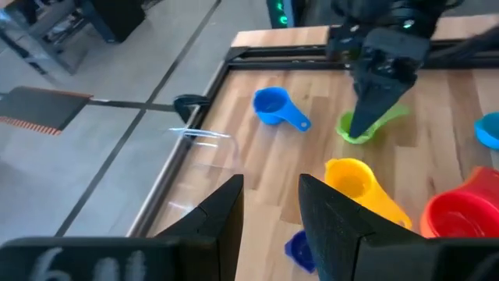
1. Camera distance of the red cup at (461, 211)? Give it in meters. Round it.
0.33
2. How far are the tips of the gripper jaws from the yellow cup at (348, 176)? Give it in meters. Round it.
0.34
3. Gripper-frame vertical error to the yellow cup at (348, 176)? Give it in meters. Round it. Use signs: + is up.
-0.14
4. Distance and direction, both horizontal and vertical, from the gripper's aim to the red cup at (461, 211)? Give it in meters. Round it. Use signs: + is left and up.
(-0.27, -0.14)
